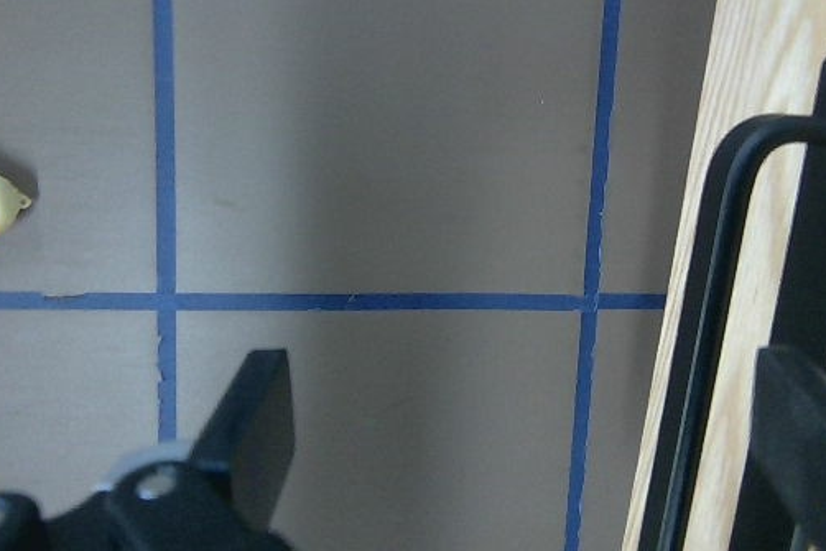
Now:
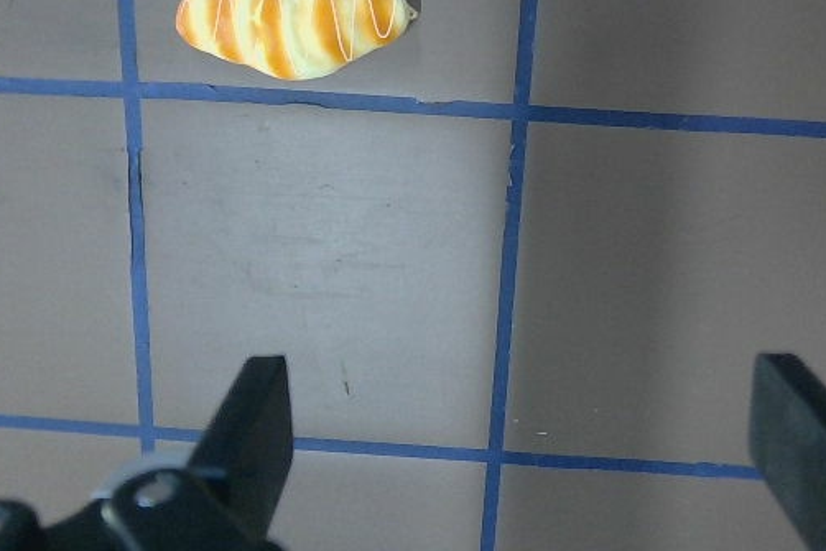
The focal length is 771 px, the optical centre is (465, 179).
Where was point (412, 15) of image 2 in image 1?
[23, 205]
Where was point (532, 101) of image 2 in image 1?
[179, 289]
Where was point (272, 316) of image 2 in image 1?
out of view
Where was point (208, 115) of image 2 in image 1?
out of view
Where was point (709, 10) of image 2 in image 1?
[365, 186]
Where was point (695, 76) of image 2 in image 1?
[356, 254]
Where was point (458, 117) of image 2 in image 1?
[93, 311]
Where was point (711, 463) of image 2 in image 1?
out of view
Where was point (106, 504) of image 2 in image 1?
on the gripper
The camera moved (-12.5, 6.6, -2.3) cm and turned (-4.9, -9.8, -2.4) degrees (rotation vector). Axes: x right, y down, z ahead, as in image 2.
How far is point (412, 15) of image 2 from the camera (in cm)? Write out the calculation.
Match in image 1: (23, 205)
Lens distortion: small
Without the rotation = (23, 205) rotated by (4.9, 9.8, 2.4) degrees = (184, 125)
Parallax in x = 184 − 412 = -228 px
Pixels from centre = 184 − 465 = -281 px
Depth = (focal length × move right − pixels from centre × move ahead) ÷ parallax = (771 × (-12.5) − (-281) × (-2.3)) ÷ (-228) = (-9637.5 − 646.3) ÷ (-228) = -10283.8 ÷ (-228) = 45.1 cm
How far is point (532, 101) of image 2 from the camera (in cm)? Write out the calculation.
Match in image 1: (179, 289)
Lens distortion: small
Without the rotation = (179, 289) rotated by (4.9, 9.8, 2.4) degrees = (320, 210)
Parallax in x = 320 − 532 = -212 px
Pixels from centre = 320 − 465 = -145 px
Depth = (focal length × move right − pixels from centre × move ahead) ÷ parallax = (771 × (-12.5) − (-145) × (-2.3)) ÷ (-212) = (-9637.5 − 333.5) ÷ (-212) = -9971 ÷ (-212) = 47.0 cm
